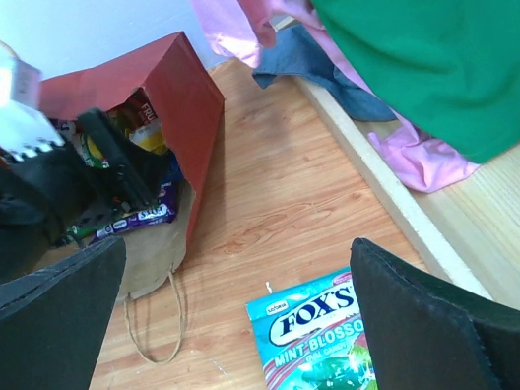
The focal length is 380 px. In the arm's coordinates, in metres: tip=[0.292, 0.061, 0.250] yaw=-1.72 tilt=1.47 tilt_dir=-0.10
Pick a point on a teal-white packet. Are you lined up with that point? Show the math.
Teal-white packet: pixel (319, 350)
Where the gripper would land if it went straight down: (351, 356)
Error right in the picture: about -0.027 m
Error up in the picture: about 0.009 m
Picture right, in the arm's axes = (cos(yaw), sin(yaw)) = (cos(-1.72), sin(-1.72)) = (-0.149, -0.989)
Picture up, in the arm's axes = (-sin(yaw), cos(yaw)) = (0.989, -0.149)
Move = error right * picture right + error up * picture up = -0.027 * (-0.149, -0.989) + 0.009 * (0.989, -0.149) = (0.013, 0.025) m
Target = tip + move = (0.292, 0.061) + (0.013, 0.025) = (0.305, 0.086) m
Length of the move = sqrt(0.013^2 + 0.025^2) = 0.028 m
Lined up (within 0.02 m)? 0.028 >= 0.02, so no
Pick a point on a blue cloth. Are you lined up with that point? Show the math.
Blue cloth: pixel (319, 63)
Where the gripper would land if it went straight down: (351, 356)
Error right in the picture: about 0.016 m, after correcting for the viewing angle (in raw pixels, the point is left of the landing spot)
Error up in the picture: about 0.319 m
Picture right, in the arm's axes = (cos(yaw), sin(yaw)) = (cos(-1.72), sin(-1.72)) = (-0.149, -0.989)
Picture up, in the arm's axes = (-sin(yaw), cos(yaw)) = (0.989, -0.149)
Move = error right * picture right + error up * picture up = 0.016 * (-0.149, -0.989) + 0.319 * (0.989, -0.149) = (0.313, -0.063) m
Target = tip + move = (0.292, 0.061) + (0.313, -0.063) = (0.605, -0.002) m
Length of the move = sqrt(0.313^2 + (-0.063)^2) = 0.319 m
Lined up (within 0.02 m)? 0.319 >= 0.02, so no
